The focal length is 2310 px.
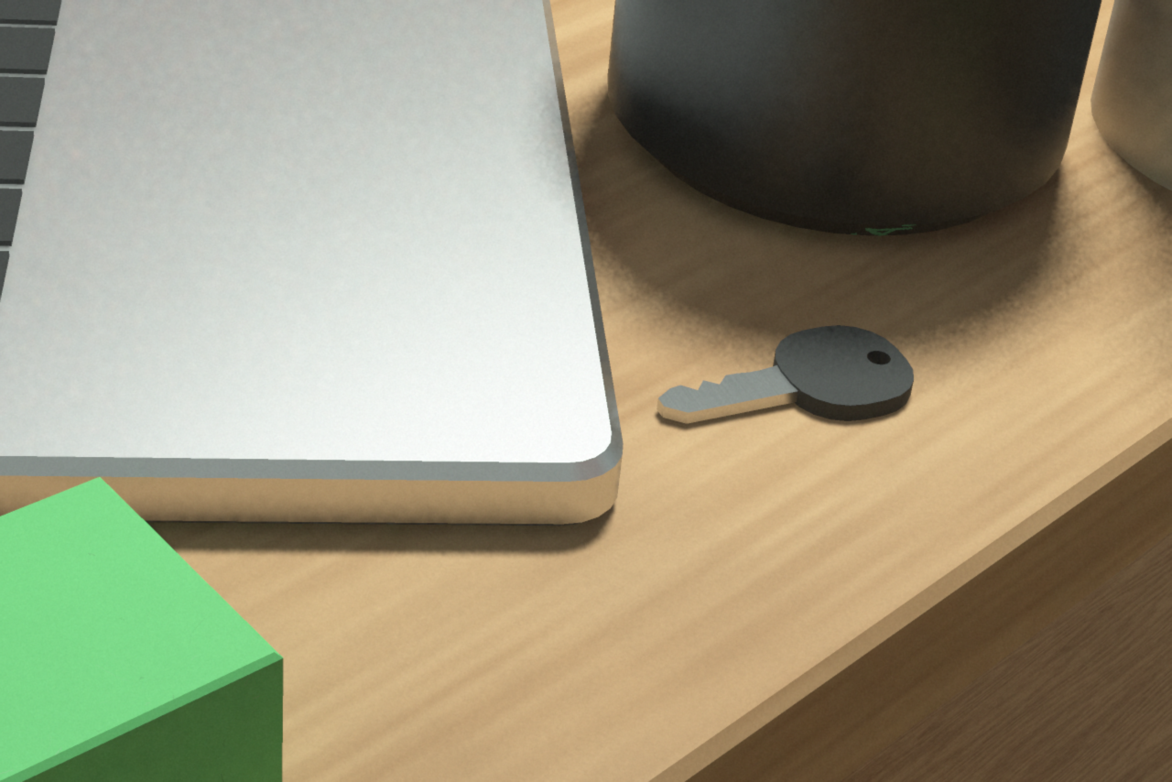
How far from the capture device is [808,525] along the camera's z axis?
349 millimetres

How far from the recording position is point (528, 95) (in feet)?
1.394

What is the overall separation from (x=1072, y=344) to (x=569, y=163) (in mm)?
93

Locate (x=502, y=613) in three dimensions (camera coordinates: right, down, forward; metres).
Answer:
(-0.012, 0.032, 0.327)

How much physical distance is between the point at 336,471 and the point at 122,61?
0.125m

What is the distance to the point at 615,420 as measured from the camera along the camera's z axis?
34.9cm

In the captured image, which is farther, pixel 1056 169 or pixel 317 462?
pixel 1056 169

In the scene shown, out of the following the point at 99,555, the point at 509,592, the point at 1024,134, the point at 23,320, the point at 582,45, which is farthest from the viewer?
the point at 582,45

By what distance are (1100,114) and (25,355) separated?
0.222 metres

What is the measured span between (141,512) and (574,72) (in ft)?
0.531

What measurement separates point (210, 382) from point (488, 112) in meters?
0.096

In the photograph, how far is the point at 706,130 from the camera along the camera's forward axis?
410mm

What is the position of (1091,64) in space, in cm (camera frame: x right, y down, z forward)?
(10.5, -6.8, 48.1)

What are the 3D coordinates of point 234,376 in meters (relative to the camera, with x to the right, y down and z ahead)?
(-0.053, -0.002, 0.347)

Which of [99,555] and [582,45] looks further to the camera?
[582,45]

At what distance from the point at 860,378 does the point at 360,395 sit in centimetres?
8.4

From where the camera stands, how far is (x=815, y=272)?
40.7 cm

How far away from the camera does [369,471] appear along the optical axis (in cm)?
33.3

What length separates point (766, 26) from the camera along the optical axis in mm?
392

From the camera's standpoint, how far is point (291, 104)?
0.415 meters

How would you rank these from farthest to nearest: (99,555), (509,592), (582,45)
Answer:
(582,45) → (509,592) → (99,555)

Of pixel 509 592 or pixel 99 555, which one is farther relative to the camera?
pixel 509 592

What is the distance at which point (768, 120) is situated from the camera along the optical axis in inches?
15.81
